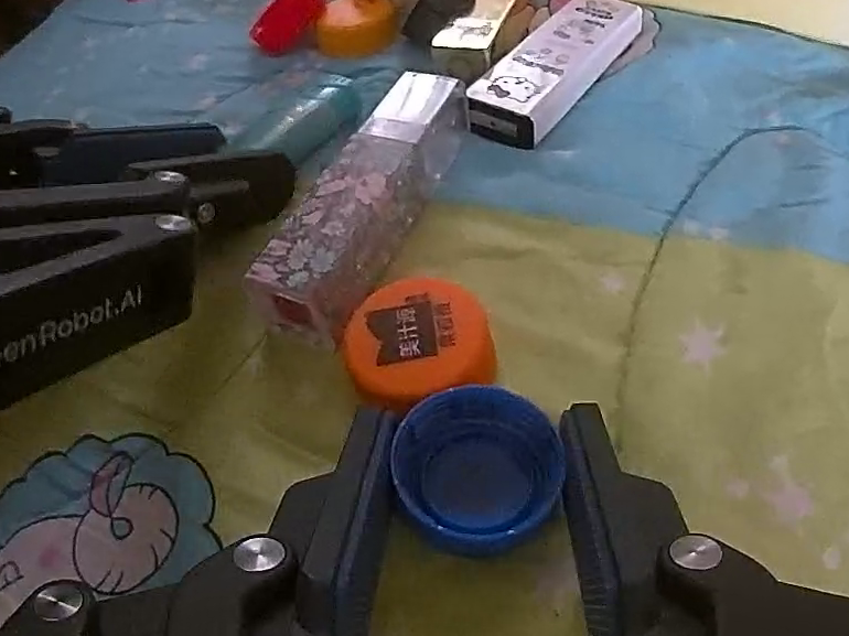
Question: In top-left-origin pixel coordinates, would checking whether the y of the orange cap at <419, 336> exceeds the y of the blue cap at <474, 455> return true?
Answer: No.

Question: A horizontal line sweeps down the photo from the top edge. Which of the blue cap at <474, 455> or the orange cap at <419, 336> does it touch first?
Answer: The orange cap.

